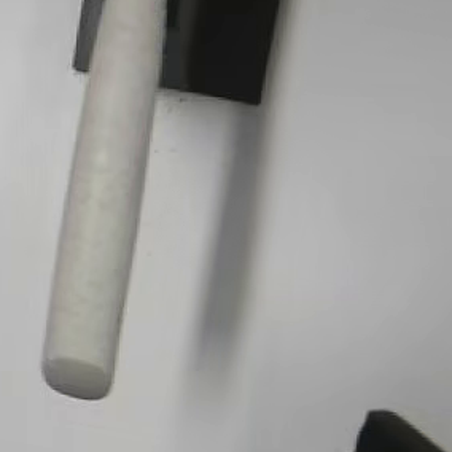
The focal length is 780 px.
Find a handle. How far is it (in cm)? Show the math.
Location: (113, 134)
Edge pixels: (73, 173), (142, 184)
Apparent size = √((142 − 73)² + (184 − 173)²) = 70 px
Physical size ≈ 1.7 cm
Depth = focal length × physical size ÷ apparent size = 780 × 1.7 ÷ 70 = 18.9 cm
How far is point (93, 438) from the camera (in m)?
0.353
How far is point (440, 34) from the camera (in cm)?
31.1
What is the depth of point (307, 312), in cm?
33.4
